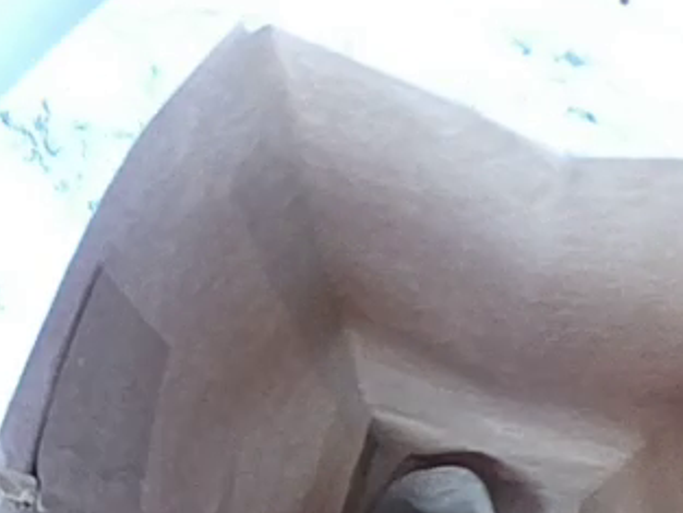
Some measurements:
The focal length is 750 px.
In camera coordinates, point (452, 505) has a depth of 35.9 centimetres.
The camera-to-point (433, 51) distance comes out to 56.5 centimetres.
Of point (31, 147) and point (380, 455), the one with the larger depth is point (31, 147).
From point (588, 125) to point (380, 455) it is 28.3 centimetres.
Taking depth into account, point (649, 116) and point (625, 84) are 3.4 centimetres apart.
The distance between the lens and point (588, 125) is 50.8 centimetres.
